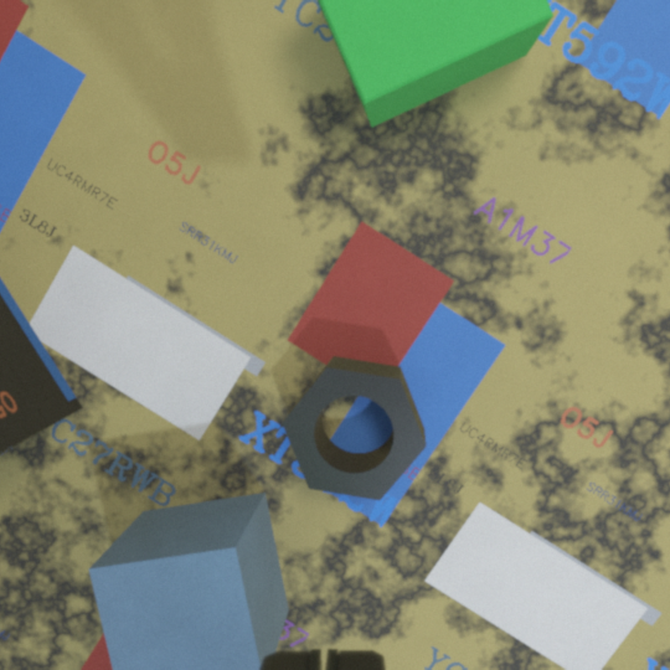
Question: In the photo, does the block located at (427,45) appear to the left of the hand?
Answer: no

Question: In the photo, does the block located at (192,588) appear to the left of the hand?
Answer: yes

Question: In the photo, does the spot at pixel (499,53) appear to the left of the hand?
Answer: no

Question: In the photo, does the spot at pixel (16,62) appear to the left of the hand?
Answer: yes

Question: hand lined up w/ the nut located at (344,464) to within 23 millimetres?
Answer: yes

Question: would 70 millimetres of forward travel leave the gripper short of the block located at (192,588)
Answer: yes

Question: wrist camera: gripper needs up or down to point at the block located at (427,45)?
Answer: up

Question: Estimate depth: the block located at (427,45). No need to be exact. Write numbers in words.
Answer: one hundred eighty-one millimetres

